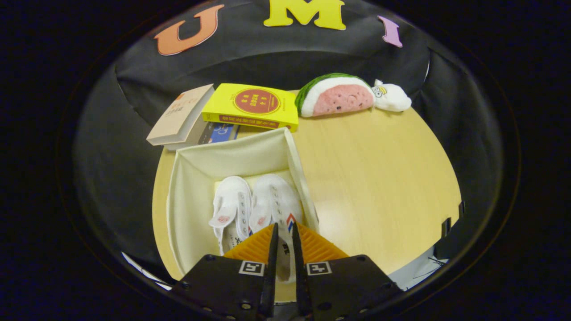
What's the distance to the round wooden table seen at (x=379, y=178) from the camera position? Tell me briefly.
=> 31.8 cm from the camera.
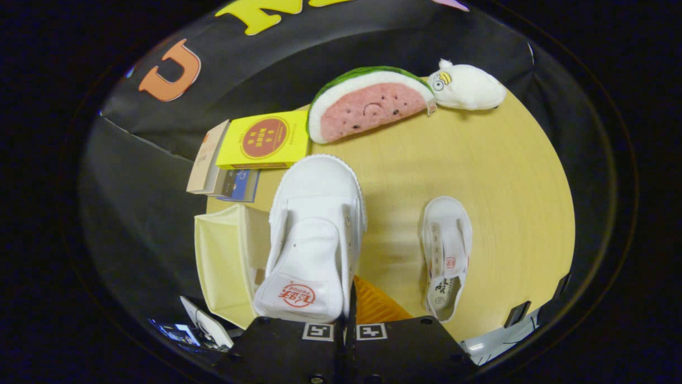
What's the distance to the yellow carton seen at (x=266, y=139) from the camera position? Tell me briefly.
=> 41.5 cm from the camera.
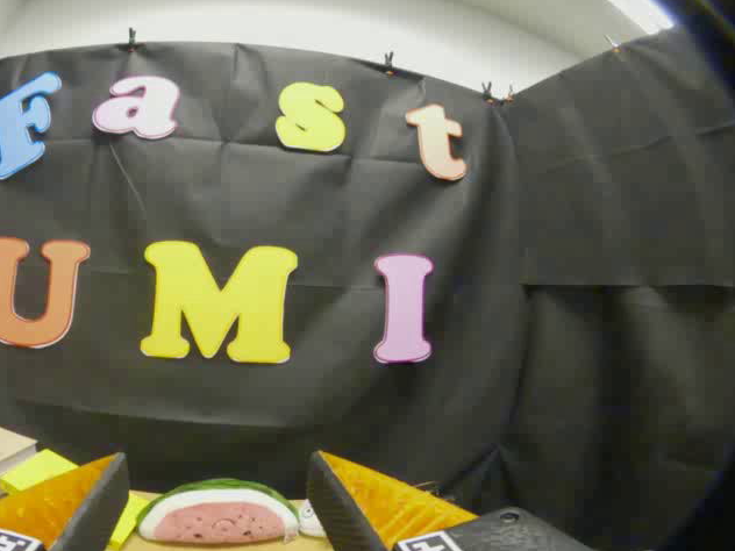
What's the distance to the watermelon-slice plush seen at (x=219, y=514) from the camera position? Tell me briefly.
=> 47.5 cm from the camera.
